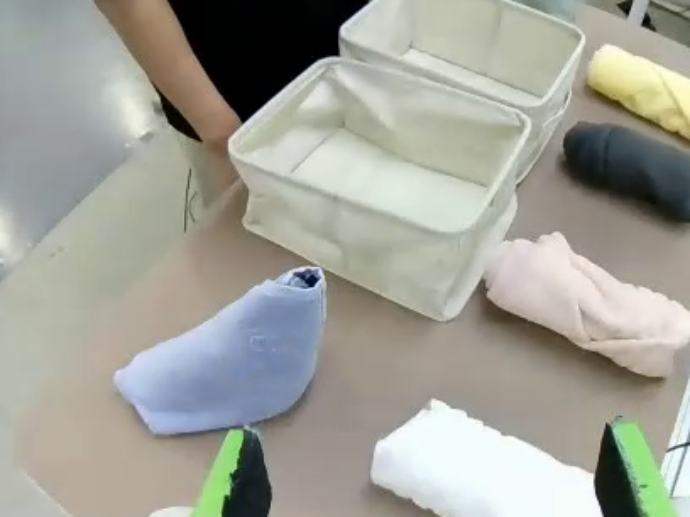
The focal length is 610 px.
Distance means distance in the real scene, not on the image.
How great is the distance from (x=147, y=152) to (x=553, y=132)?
1.637 meters

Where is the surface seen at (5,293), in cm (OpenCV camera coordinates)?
(-107.8, 10.0, 174.0)

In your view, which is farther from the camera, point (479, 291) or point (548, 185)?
point (548, 185)

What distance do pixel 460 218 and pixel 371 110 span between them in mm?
177

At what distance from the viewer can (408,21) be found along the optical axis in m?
0.889

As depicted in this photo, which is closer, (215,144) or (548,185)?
(548,185)

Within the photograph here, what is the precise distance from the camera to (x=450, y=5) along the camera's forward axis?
0.849 metres

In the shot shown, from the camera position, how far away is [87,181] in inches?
80.24

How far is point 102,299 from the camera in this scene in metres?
1.722

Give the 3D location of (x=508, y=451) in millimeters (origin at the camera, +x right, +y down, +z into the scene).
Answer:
(136, 165, 489)

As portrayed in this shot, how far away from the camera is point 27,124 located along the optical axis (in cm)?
224.7

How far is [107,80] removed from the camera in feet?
7.875

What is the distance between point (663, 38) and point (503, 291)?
0.764 m

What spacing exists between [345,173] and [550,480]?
45.3 cm

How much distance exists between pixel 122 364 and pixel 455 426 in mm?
352

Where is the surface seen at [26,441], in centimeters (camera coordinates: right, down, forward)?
(-33.8, 18.6, 56.3)

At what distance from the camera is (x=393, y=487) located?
0.497 meters

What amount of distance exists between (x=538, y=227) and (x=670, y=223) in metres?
0.194

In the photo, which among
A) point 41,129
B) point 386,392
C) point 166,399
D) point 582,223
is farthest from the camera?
point 41,129

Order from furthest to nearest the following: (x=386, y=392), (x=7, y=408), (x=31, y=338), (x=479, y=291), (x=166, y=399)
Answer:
1. (x=31, y=338)
2. (x=7, y=408)
3. (x=479, y=291)
4. (x=386, y=392)
5. (x=166, y=399)

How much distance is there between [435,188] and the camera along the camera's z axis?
0.758 m

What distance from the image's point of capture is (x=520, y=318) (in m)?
0.651

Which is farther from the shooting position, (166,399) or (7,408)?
(7,408)
